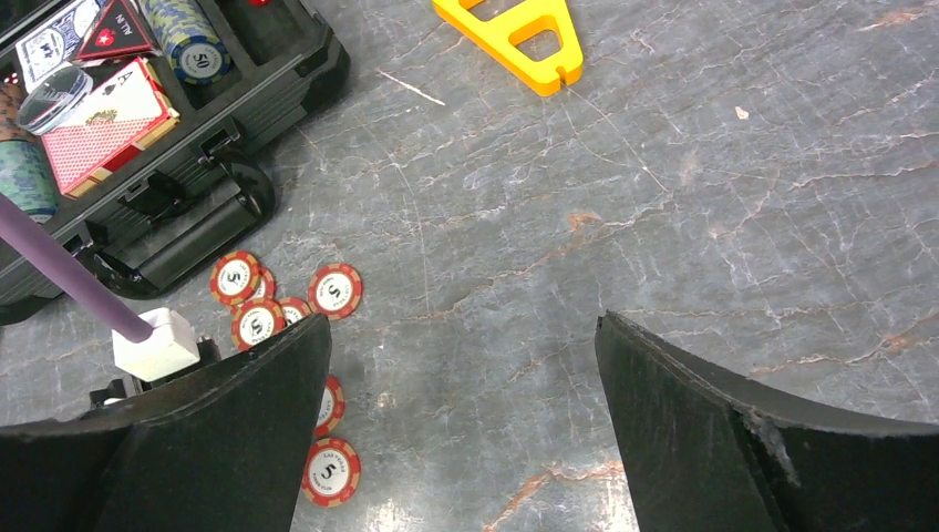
The approach-axis offset between the TCP and the poker chip near (337, 287) is 11.5 cm.
The red-white chip near (236, 272) is located 25.5 cm from the end effector's fingertips.
In this image, the poker chip near (337, 287) sits on the gripper's left.
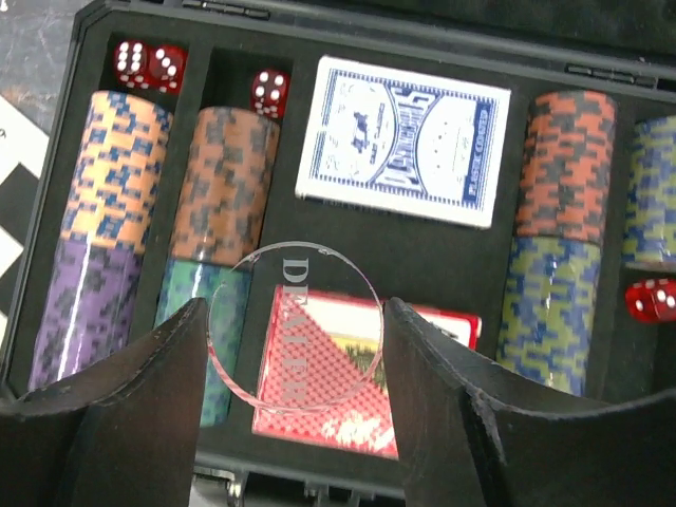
The approach-axis offset between the TCP and the red die near (654, 296) is 4.2 cm.
In this image, the red die near (654, 296) sits on the gripper's right.
